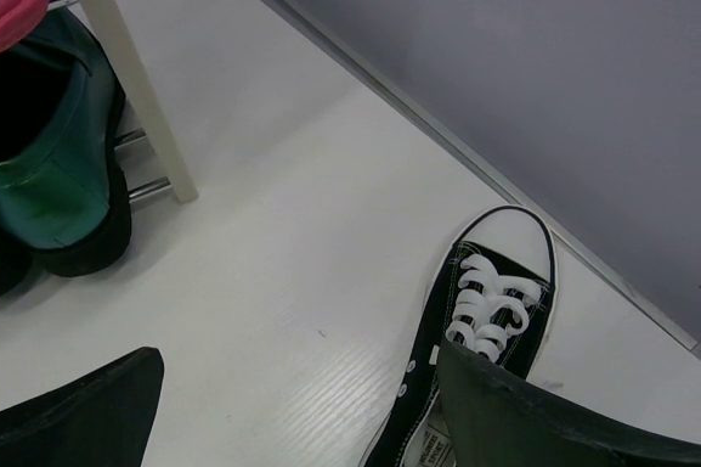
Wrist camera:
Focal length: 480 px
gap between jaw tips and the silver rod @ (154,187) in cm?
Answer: Looks like 29.7 cm.
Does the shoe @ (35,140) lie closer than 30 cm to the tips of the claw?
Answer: Yes
